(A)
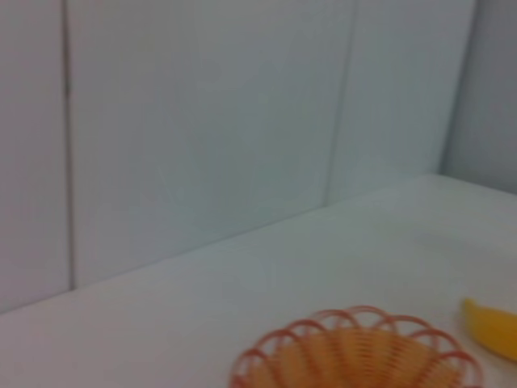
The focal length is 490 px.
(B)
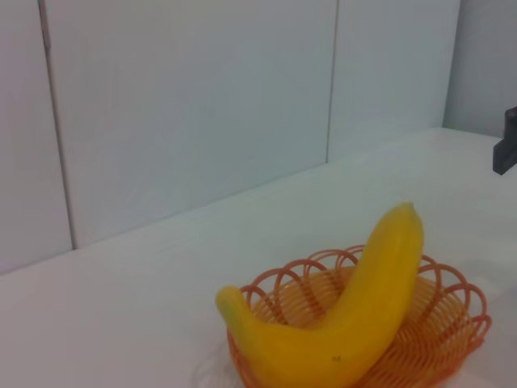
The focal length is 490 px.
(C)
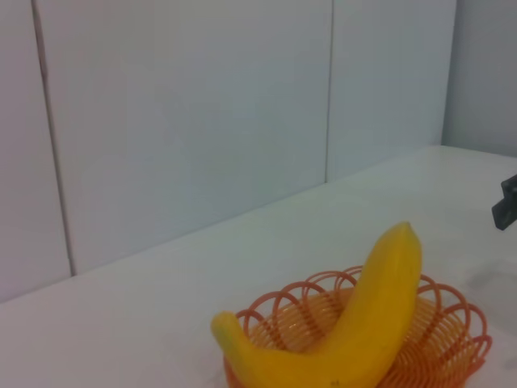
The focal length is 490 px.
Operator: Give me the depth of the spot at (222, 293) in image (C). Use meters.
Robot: 0.427 metres
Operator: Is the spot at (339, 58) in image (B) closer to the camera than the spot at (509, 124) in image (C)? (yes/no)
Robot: Yes
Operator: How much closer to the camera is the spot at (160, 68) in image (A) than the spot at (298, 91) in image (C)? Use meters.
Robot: 0.167 metres
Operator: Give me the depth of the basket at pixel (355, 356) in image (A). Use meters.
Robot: 0.362 metres
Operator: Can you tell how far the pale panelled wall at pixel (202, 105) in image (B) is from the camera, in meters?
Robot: 0.509 metres
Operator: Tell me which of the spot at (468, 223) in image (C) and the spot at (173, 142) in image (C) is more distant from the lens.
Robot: The spot at (468, 223) in image (C)
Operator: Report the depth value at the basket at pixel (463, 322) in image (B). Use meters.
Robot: 0.324 metres
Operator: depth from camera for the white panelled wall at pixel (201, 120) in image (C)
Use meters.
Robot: 0.511 metres
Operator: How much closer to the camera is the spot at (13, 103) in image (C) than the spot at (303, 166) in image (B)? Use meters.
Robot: 0.290 metres
